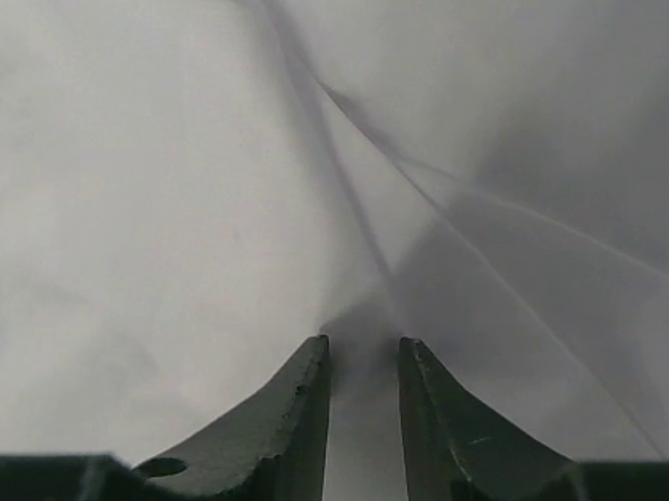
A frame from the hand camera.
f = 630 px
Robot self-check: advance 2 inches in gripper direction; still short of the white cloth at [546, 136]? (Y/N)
N
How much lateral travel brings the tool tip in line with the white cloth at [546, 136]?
right by 3.8 centimetres
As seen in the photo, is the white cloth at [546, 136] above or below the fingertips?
above
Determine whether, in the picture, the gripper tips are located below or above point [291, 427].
above
